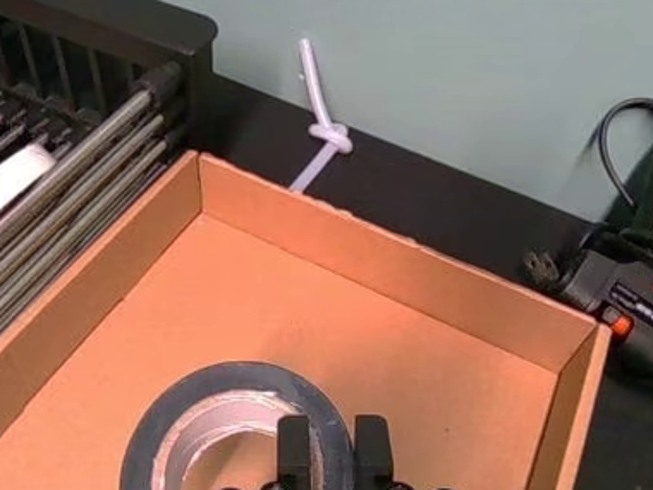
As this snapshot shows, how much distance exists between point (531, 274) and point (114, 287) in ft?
0.62

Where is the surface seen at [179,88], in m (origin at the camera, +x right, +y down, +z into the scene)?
(-0.067, -0.071, 0.304)

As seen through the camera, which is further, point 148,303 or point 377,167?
point 377,167

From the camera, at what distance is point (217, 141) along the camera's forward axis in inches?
15.20

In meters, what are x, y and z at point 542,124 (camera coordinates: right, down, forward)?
(0.111, -0.062, 0.350)

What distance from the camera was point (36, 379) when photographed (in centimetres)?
26.8

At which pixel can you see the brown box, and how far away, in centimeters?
(64, 375), 28.0 centimeters

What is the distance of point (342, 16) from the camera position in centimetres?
36.4

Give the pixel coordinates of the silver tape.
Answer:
(224, 447)

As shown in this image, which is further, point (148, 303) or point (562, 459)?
point (148, 303)

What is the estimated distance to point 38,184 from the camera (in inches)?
9.57

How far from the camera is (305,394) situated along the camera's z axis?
186 mm

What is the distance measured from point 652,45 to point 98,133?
24.1cm

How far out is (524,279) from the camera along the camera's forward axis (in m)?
0.33

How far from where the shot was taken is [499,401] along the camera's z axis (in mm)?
289

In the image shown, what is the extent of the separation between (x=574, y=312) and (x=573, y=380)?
0.03 metres

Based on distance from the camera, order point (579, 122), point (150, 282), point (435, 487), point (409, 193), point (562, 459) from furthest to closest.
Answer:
point (409, 193), point (579, 122), point (150, 282), point (435, 487), point (562, 459)

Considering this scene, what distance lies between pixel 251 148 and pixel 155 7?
98 mm

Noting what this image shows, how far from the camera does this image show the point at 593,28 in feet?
1.00
